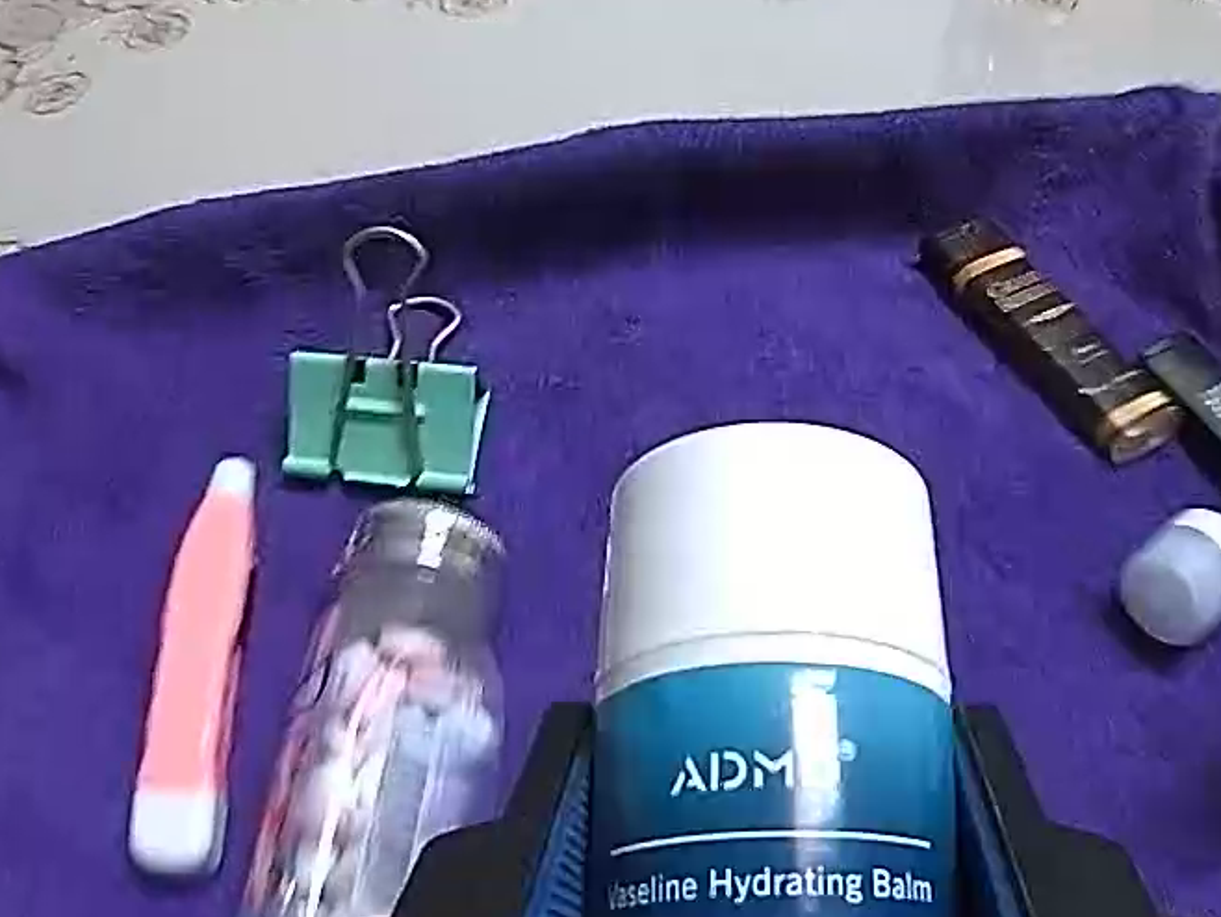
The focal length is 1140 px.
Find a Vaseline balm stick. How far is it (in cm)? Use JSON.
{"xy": [774, 828], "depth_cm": 8.9}
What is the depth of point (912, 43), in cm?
38.0
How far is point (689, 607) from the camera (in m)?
0.10
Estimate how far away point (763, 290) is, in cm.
28.2
